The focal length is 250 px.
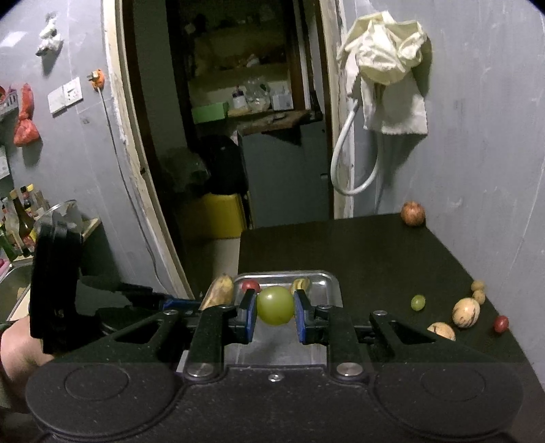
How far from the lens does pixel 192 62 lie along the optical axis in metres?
1.58

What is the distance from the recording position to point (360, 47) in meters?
0.43

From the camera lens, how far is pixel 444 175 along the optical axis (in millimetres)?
475

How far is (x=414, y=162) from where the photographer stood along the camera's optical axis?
0.59 m

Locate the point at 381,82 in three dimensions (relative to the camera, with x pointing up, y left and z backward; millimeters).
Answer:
(352, -243, -476)

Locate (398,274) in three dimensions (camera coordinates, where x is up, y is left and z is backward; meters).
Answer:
(-0.078, -0.241, -0.458)

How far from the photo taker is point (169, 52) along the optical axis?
146.9cm

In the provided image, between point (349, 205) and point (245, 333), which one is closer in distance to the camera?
point (245, 333)

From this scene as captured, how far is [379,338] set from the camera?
7.6cm

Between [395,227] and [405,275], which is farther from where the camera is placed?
[395,227]

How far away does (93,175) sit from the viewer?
2.469ft

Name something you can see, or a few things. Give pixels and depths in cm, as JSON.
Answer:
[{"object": "cream cloth", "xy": [388, 68], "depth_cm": 41.5}, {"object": "round green fruit", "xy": [275, 305], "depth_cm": 14.0}]

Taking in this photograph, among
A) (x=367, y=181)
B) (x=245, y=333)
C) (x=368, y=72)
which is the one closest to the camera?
(x=245, y=333)

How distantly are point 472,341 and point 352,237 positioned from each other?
0.36m

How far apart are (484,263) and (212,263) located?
162.4 centimetres

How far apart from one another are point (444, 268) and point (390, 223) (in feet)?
0.65

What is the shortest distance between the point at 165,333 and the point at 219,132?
2.06 metres

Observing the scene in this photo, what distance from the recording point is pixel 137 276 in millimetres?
1009
